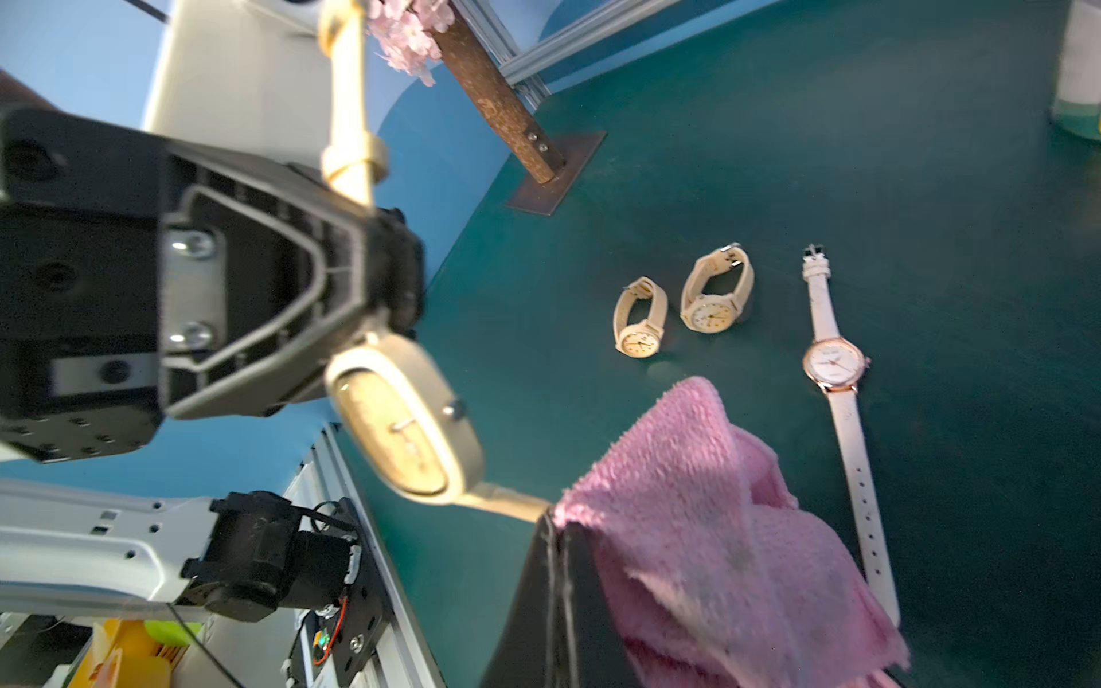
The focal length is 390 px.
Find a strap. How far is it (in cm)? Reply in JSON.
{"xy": [843, 399], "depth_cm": 22.3}
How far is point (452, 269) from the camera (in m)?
0.69
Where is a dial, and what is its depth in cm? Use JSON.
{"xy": [835, 362], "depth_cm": 23.2}
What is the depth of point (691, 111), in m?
0.47
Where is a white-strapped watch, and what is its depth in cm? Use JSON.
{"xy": [709, 313], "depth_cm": 28.5}
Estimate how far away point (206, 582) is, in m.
0.32
